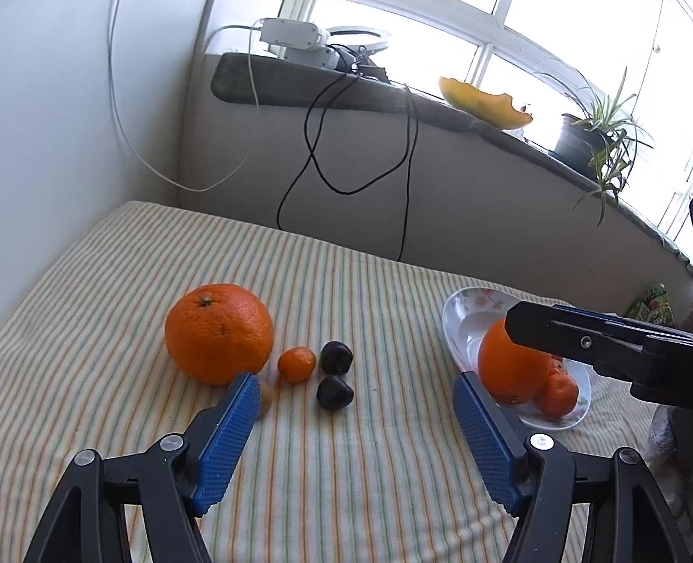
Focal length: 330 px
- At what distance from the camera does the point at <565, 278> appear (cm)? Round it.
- 64 centimetres
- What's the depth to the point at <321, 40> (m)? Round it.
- 0.41 metres
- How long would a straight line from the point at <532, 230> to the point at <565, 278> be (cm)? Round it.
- 18 centimetres
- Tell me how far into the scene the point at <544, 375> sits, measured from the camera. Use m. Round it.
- 0.22 metres
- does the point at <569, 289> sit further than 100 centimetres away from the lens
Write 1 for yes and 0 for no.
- 0
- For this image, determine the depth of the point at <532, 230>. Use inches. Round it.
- 22 inches
